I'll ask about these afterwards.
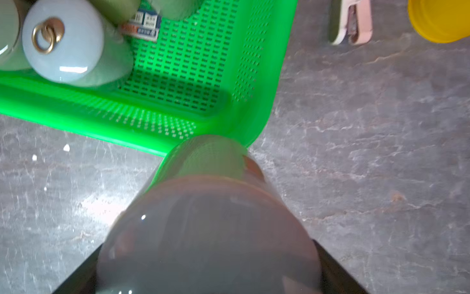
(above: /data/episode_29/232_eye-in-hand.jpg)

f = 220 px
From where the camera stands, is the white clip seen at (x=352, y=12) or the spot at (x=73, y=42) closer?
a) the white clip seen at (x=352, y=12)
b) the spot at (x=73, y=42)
b)
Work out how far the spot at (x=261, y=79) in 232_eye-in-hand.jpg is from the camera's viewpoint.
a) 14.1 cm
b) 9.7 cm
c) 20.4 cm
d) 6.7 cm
c)
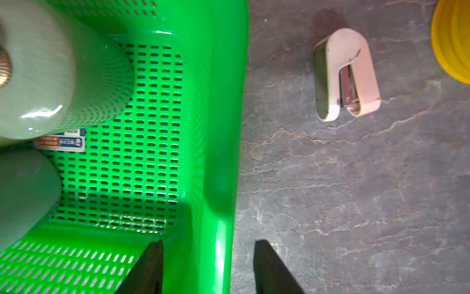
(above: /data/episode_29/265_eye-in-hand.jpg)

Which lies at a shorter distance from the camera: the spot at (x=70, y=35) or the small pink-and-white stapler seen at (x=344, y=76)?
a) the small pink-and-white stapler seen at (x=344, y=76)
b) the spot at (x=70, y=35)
b)
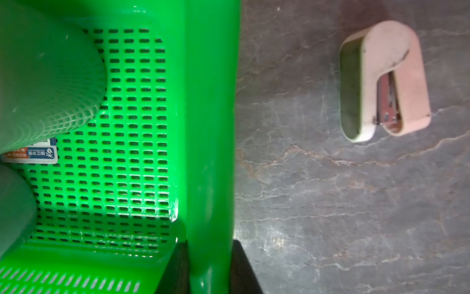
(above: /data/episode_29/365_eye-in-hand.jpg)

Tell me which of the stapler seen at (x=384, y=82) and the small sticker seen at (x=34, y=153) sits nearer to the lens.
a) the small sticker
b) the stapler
b)
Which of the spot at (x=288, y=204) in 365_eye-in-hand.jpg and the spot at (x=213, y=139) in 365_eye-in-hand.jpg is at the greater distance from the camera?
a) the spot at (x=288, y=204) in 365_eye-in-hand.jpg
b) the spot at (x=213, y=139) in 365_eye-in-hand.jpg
a)
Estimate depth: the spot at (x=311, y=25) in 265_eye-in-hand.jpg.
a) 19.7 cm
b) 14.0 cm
a)
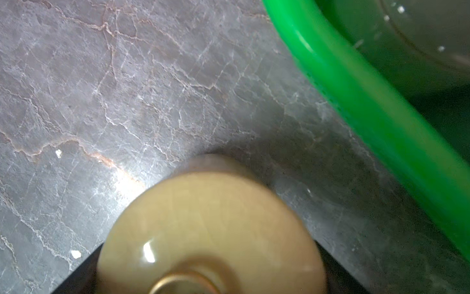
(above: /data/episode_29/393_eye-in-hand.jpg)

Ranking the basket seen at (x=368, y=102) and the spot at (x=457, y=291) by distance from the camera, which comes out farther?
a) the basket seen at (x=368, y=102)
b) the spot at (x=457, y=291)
b)
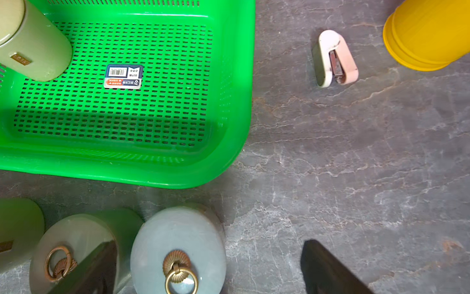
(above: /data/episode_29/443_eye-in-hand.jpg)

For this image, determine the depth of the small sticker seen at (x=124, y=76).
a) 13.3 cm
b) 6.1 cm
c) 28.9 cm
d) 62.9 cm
c)
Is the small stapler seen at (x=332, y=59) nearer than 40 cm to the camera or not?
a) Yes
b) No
a)
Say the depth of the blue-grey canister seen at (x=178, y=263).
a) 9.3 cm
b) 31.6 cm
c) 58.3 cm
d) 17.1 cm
d)
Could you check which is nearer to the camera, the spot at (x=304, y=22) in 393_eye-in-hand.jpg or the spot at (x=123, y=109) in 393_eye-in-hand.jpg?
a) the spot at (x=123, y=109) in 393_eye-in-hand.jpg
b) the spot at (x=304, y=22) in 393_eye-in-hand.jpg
b)
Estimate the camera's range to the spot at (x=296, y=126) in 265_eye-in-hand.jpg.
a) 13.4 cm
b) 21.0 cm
b)
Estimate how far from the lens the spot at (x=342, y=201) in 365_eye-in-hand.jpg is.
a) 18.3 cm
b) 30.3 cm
a)
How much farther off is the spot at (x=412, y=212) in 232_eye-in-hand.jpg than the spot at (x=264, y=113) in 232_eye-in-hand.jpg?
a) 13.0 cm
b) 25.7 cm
a)
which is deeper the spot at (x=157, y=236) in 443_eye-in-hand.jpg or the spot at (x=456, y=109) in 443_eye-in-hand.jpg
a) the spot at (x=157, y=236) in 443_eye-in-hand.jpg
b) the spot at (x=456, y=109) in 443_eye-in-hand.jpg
b)
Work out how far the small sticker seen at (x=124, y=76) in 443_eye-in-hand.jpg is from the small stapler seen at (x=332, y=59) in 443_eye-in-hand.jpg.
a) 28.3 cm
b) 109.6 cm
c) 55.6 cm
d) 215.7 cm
a)
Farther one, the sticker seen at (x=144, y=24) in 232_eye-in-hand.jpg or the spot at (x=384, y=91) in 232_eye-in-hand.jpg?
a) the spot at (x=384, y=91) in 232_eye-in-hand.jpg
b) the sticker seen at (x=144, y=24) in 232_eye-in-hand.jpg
a)
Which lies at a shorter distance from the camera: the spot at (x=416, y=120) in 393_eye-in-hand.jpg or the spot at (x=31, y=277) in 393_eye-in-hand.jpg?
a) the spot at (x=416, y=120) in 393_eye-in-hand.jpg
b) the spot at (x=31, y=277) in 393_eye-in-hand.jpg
a)
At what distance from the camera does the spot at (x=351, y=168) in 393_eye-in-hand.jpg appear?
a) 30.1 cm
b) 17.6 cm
b)
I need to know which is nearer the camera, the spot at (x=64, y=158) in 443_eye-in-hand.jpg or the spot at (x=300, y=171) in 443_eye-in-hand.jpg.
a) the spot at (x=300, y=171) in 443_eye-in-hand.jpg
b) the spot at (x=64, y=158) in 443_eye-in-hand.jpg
b)
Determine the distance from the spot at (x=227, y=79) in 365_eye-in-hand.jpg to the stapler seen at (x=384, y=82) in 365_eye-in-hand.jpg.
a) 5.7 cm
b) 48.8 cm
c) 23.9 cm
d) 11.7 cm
d)
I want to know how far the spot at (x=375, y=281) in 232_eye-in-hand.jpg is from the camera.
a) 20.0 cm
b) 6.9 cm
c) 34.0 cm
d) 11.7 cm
c)
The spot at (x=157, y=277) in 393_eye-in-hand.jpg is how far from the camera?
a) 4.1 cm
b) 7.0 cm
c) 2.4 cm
b)
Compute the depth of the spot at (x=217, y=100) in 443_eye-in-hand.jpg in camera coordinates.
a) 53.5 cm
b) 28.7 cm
b)
